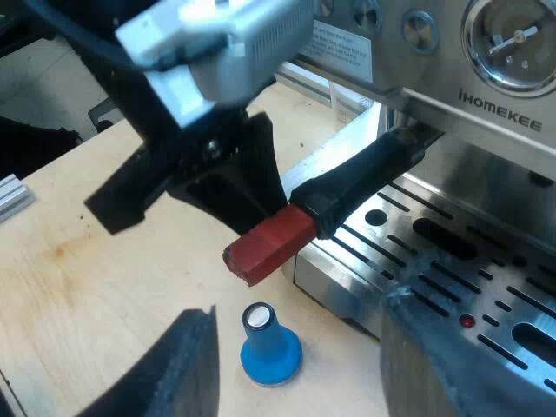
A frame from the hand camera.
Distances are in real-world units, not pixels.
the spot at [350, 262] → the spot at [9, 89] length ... 226.6 centimeters
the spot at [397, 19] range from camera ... 24.6 centimeters
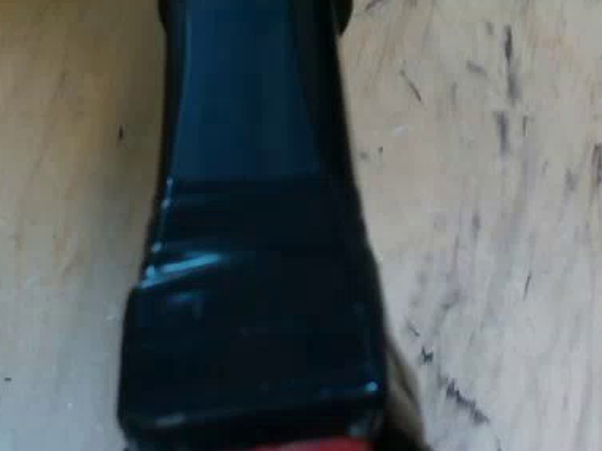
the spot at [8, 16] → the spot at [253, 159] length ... 21.2 centimeters
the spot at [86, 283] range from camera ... 25.1 centimeters
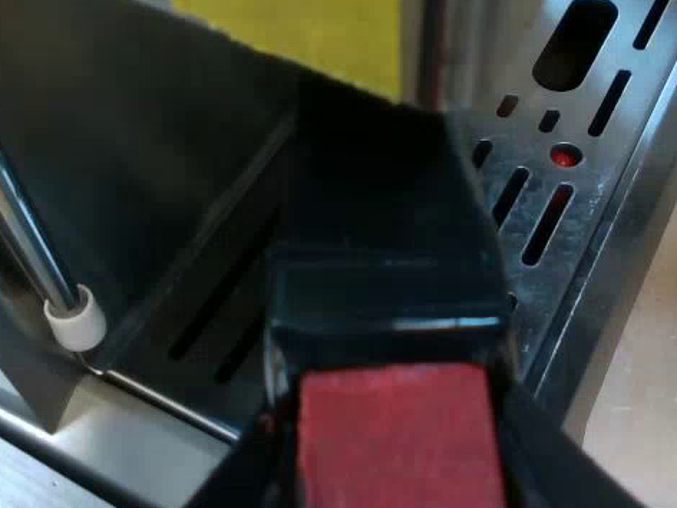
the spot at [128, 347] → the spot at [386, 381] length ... 18.4 centimeters
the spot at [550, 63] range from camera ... 33.0 centimeters
